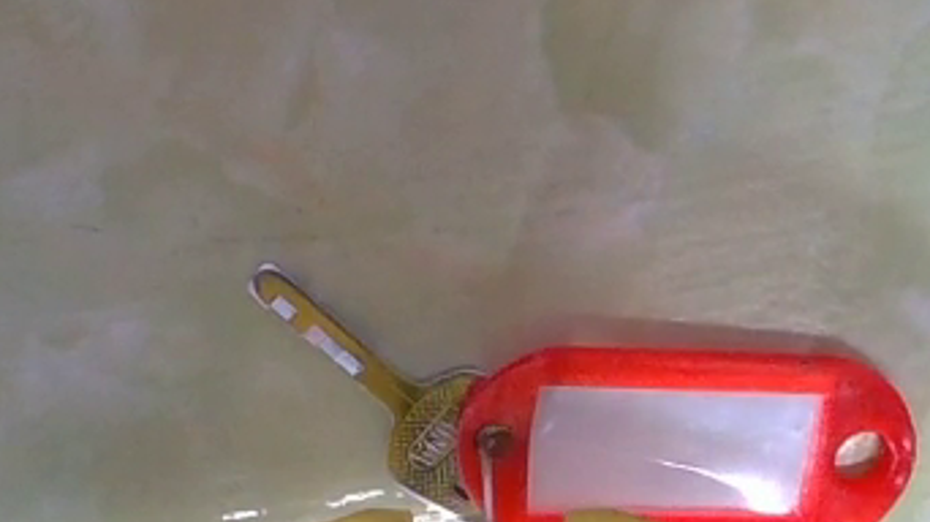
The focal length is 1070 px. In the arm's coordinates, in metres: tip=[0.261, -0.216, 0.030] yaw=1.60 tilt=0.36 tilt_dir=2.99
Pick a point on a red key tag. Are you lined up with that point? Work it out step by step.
Red key tag: pixel (743, 449)
Where the gripper would land: (478, 422)
Offset right in the image ≈ 0.029 m
Offset up in the image ≈ -0.004 m
Image right, in the arm's axes = (cos(yaw), sin(yaw)) = (cos(1.60), sin(1.60)) = (-0.029, 1.000)
Image up, in the arm's axes = (-sin(yaw), cos(yaw)) = (-1.000, -0.029)
Move = offset right × image right + offset up × image up = 0.029 × (-0.029, 1.000) + (-0.004) × (-1.000, -0.029) = (0.003, 0.029) m
Goal = tip + move = (0.261, -0.216) + (0.003, 0.029) = (0.264, -0.187) m
Distance to move = √(0.003² + 0.029²) = 0.029 m
Lined up (within 0.02 m)? 0.029 ≥ 0.02, so no
